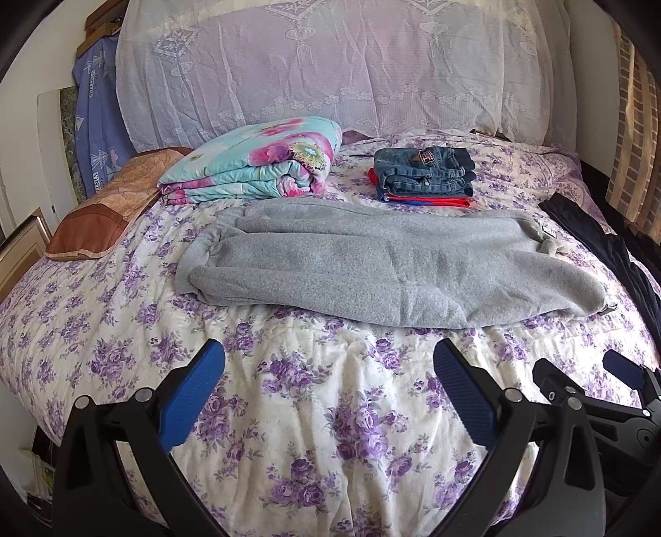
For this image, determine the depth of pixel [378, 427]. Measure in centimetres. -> 18.0
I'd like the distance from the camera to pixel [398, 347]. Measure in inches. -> 10.1
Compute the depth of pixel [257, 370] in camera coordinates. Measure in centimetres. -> 21.4
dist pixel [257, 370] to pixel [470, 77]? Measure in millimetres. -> 955
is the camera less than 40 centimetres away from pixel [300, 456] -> Yes.
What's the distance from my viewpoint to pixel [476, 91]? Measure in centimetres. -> 57.1
